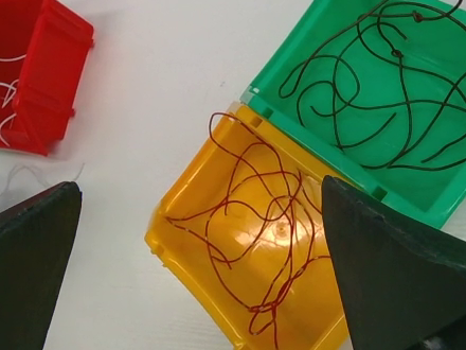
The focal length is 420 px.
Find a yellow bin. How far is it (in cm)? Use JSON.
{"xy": [260, 274], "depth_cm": 32.3}
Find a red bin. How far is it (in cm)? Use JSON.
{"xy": [57, 38], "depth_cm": 46.0}
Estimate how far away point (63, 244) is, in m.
0.132
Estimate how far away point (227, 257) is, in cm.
33.7
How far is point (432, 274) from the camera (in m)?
0.074
